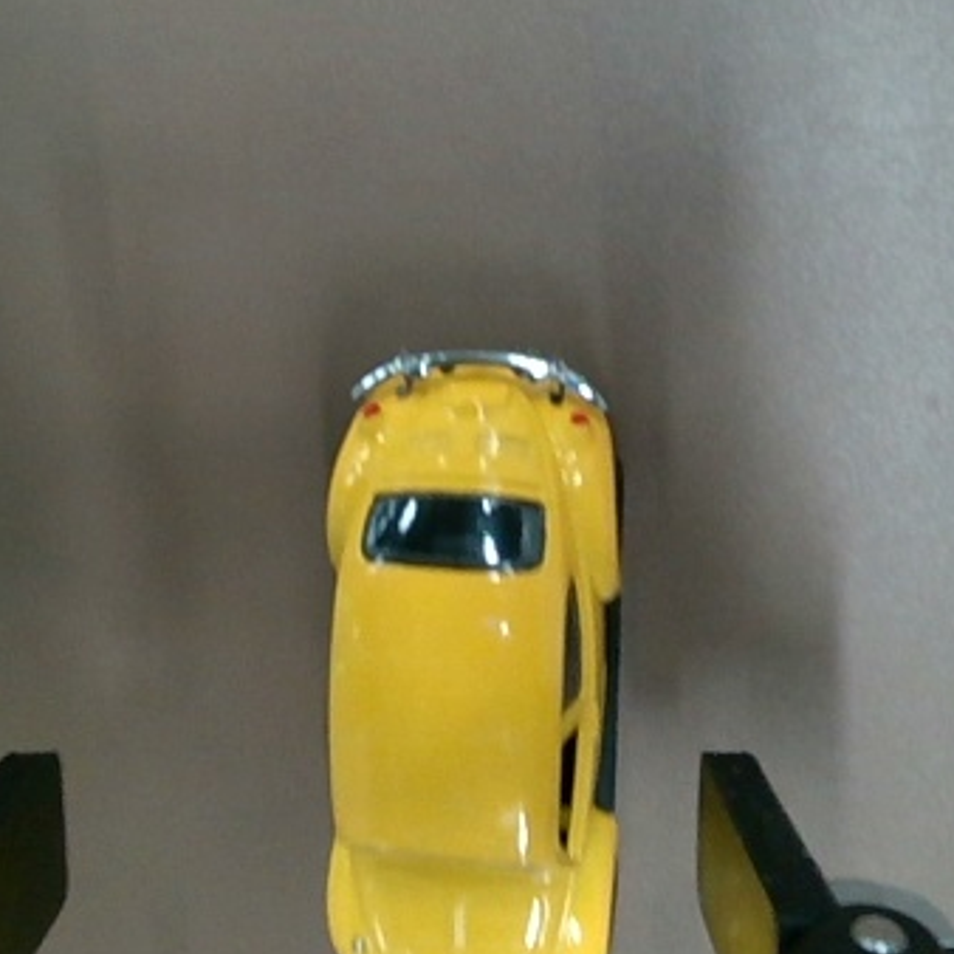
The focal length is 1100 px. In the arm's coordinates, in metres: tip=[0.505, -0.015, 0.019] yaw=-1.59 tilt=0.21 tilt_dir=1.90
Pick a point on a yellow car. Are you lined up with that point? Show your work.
Yellow car: pixel (472, 526)
Going straight down, the gripper lands at: (383, 775)
Offset right in the picture ≈ 0.015 m
Offset up in the picture ≈ 0.040 m
Picture right, in the arm's axes = (cos(yaw), sin(yaw)) = (cos(-1.59), sin(-1.59)) = (-0.019, -1.000)
Picture up, in the arm's axes = (-sin(yaw), cos(yaw)) = (1.000, -0.019)
Move = offset right × picture right + offset up × picture up = 0.015 × (-0.019, -1.000) + 0.040 × (1.000, -0.019) = (0.040, -0.016) m
New position = tip + move = (0.505, -0.015) + (0.040, -0.016) = (0.545, -0.031) m
Length of the move = √(0.040² + (-0.016)²) = 0.043 m
Lined up (within 0.02 m)? 0.043 ≥ 0.02, so no
